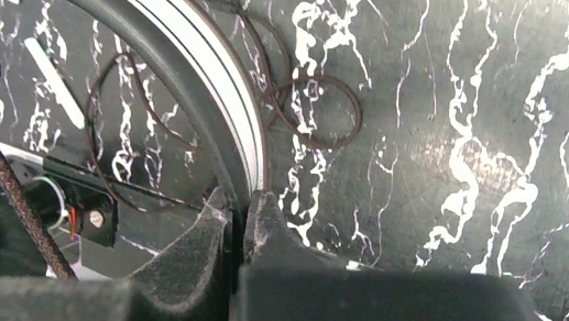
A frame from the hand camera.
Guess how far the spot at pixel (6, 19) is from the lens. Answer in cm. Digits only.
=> 56
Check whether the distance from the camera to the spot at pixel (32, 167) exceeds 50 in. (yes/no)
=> No.
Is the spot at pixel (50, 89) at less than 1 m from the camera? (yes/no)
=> Yes.
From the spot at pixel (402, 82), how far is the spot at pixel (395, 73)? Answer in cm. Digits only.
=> 1
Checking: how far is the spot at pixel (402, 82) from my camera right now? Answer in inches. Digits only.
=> 15
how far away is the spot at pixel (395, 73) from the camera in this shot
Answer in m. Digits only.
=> 0.38
